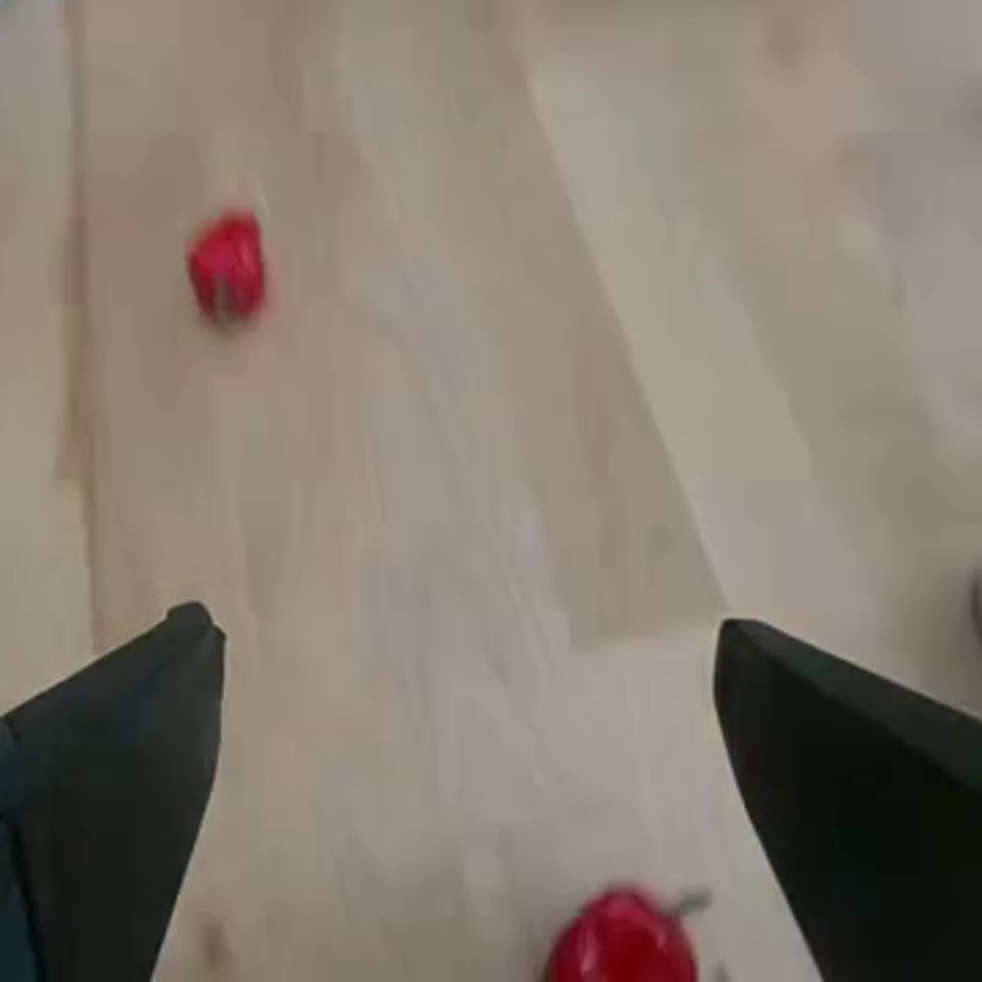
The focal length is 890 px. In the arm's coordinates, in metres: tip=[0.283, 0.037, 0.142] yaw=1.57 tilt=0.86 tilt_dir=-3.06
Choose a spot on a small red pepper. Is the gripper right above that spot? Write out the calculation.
Small red pepper: at (623, 942)
Spot straight below the gripper: (493, 828)
Offset right in the picture: about 0.029 m
Offset up in the picture: about -0.028 m
Picture right, in the arm's axes = (cos(yaw), sin(yaw)) = (cos(1.57), sin(1.57)) = (0.001, 1.000)
Picture up, in the arm's axes = (-sin(yaw), cos(yaw)) = (-1.000, 0.001)
Move = offset right * picture right + offset up * picture up = 0.029 * (0.001, 1.000) + (-0.028) * (-1.000, 0.001) = (0.028, 0.029) m
New position = tip + move = (0.283, 0.037) + (0.028, 0.029) = (0.311, 0.066) m
Length of the move = sqrt(0.028^2 + 0.029^2) = 0.040 m
Lined up (within 0.02 m)? 0.040 >= 0.02, so no
